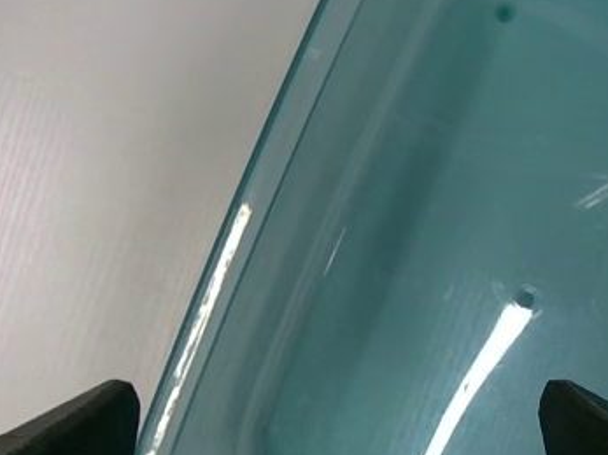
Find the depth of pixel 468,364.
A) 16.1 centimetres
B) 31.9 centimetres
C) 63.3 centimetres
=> B)
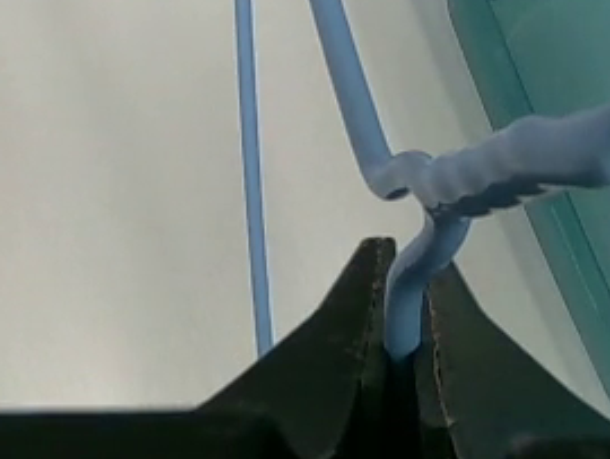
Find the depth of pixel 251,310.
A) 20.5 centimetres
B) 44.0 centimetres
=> B)
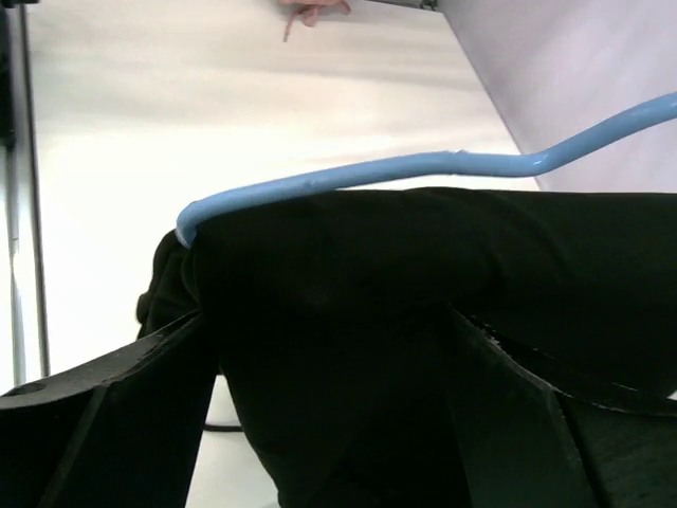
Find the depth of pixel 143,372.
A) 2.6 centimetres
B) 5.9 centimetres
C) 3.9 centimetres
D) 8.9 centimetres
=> D)
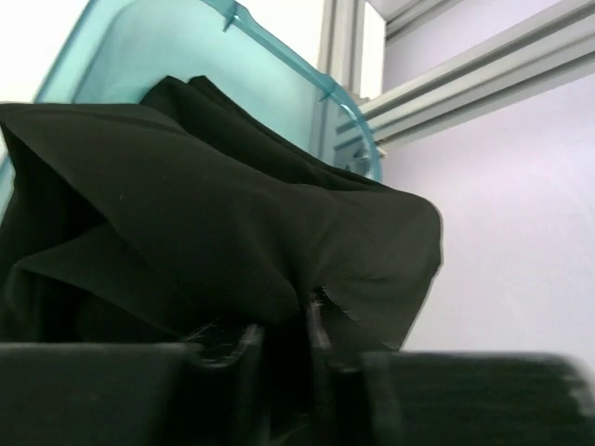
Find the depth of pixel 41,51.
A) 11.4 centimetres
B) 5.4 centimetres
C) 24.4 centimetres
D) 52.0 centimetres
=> C)
